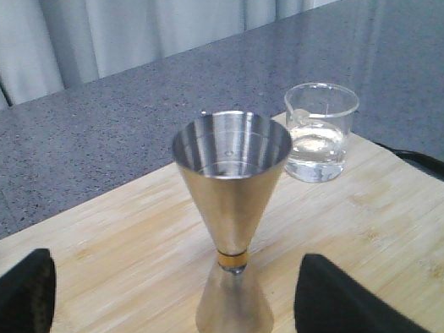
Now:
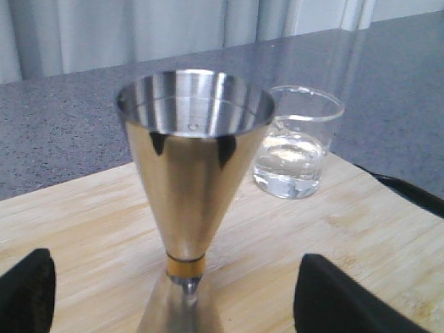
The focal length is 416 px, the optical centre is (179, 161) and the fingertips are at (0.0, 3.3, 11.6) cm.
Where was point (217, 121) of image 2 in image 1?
[249, 148]
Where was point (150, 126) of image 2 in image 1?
[196, 159]
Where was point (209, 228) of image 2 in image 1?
[248, 231]
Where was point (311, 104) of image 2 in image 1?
[330, 96]
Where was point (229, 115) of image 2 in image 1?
[258, 144]
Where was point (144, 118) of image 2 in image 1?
[190, 155]
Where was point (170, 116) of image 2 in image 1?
[210, 147]
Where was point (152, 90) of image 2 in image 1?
[195, 131]
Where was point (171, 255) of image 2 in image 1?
[221, 252]
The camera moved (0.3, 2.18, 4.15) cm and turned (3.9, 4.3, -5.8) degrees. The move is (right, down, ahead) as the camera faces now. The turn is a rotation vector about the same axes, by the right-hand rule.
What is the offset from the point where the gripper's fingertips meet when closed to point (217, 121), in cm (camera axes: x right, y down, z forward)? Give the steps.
Match in image 1: (249, 148)
Lens distortion: small
With the camera's turn undone = (249, 148) rotated by (-3.9, -4.3, 5.8) degrees = (217, 182)
Shift in y = 182 - 121 = 61 px
Pixels from centre = 182 - 161 = 21 px
Depth = (focal length * move down - pixels from centre * move ahead) / shift = (416 * 2.18 - 21 * 4.15) / 61 = (906.88 - 87.15) / 61 = 819.73 / 61 = 13.4 cm
Right of the camera = (x - centre x) * depth / focal length = (217 - 179) * 13.4 / 416 = 1.2 cm
Down from the camera = (y - centre y) * depth / focal length = (121 - 161) * 13.4 / 416 = -1.3 cm
From the fingertips = (right, down, depth) - fingertips = (1.2, -1.3, 13.4) - (0.0, 3.3, 11.6) = (1.2, -4.6, 1.8) cm
Between the fingers? no
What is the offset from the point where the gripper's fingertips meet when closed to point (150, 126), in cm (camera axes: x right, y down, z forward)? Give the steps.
Match in image 1: (196, 159)
Lens distortion: small
With the camera's turn undone = (196, 159) rotated by (-3.9, -4.3, 5.8) degrees = (163, 187)
Shift in y = 187 - 126 = 61 px
Pixels from centre = 187 - 161 = 26 px
Depth = (focal length * move down - pixels from centre * move ahead) / shift = (416 * 2.18 - 26 * 4.15) / 61 = (906.88 - 107.9) / 61 = 798.98 / 61 = 13.1 cm
Right of the camera = (x - centre x) * depth / focal length = (150 - 179) * 13.1 / 416 = -0.9 cm
Down from the camera = (y - centre y) * depth / focal length = (126 - 161) * 13.1 / 416 = -1.1 cm
From the fingertips = (right, down, depth) - fingertips = (-0.9, -1.1, 13.1) - (0.0, 3.3, 11.6) = (-0.9, -4.4, 1.5) cm
Between the fingers? no
